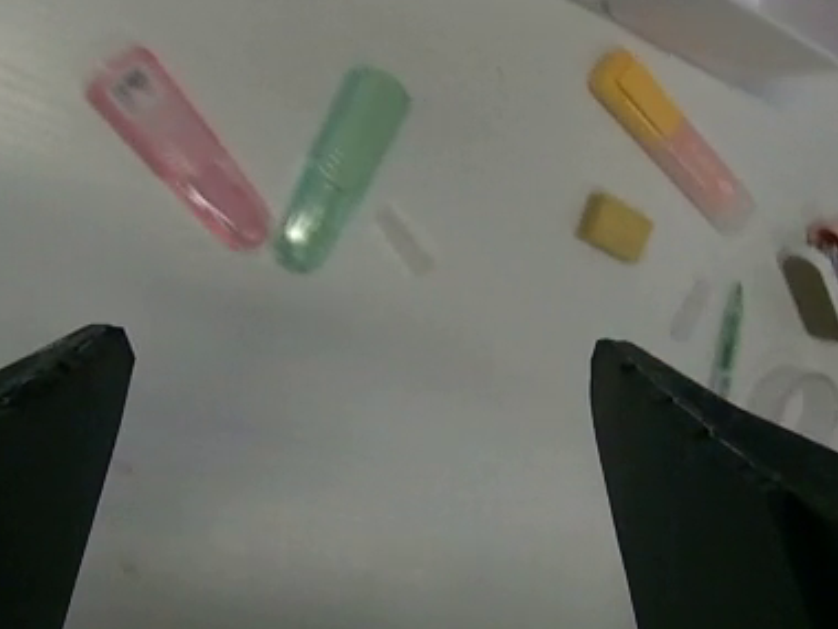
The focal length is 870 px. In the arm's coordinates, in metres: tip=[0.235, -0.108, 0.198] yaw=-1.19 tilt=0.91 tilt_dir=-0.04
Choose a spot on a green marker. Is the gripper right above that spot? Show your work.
Green marker: at (367, 118)
Going straight down, the gripper lands at: (135, 270)
Error right in the image ≈ 0.085 m
Error up in the image ≈ 0.057 m
Image right, in the arm's axes = (cos(yaw), sin(yaw)) = (cos(-1.19), sin(-1.19)) = (0.372, -0.928)
Image up, in the arm's axes = (-sin(yaw), cos(yaw)) = (0.928, 0.372)
Move = error right × image right + error up × image up = 0.085 × (0.372, -0.928) + 0.057 × (0.928, 0.372) = (0.085, -0.058) m
Target = tip + move = (0.235, -0.108) + (0.085, -0.058) = (0.320, -0.166) m
Distance to move = √(0.085² + (-0.058)²) = 0.103 m
Lined up (within 0.02 m)? 0.103 ≥ 0.02, so no
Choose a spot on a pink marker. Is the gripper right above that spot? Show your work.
Pink marker: at (135, 96)
Going straight down, the gripper lands at: (135, 270)
Error right in the image ≈ -0.002 m
Error up in the image ≈ 0.061 m
Image right, in the arm's axes = (cos(yaw), sin(yaw)) = (cos(-1.19), sin(-1.19)) = (0.372, -0.928)
Image up, in the arm's axes = (-sin(yaw), cos(yaw)) = (0.928, 0.372)
Move = error right × image right + error up × image up = -0.002 × (0.372, -0.928) + 0.061 × (0.928, 0.372) = (0.056, 0.025) m
Target = tip + move = (0.235, -0.108) + (0.056, 0.025) = (0.291, -0.083) m
Distance to move = √(0.056² + 0.025²) = 0.061 m
Lined up (within 0.02 m)? 0.061 ≥ 0.02, so no
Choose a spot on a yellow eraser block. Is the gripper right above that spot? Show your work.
Yellow eraser block: at (620, 230)
Going straight down, the gripper lands at: (135, 270)
Error right in the image ≈ 0.215 m
Error up in the image ≈ 0.012 m
Image right, in the arm's axes = (cos(yaw), sin(yaw)) = (cos(-1.19), sin(-1.19)) = (0.372, -0.928)
Image up, in the arm's axes = (-sin(yaw), cos(yaw)) = (0.928, 0.372)
Move = error right × image right + error up × image up = 0.215 × (0.372, -0.928) + 0.012 × (0.928, 0.372) = (0.091, -0.195) m
Target = tip + move = (0.235, -0.108) + (0.091, -0.195) = (0.326, -0.303) m
Distance to move = √(0.091² + (-0.195)²) = 0.215 m
Lined up (within 0.02 m)? 0.215 ≥ 0.02, so no
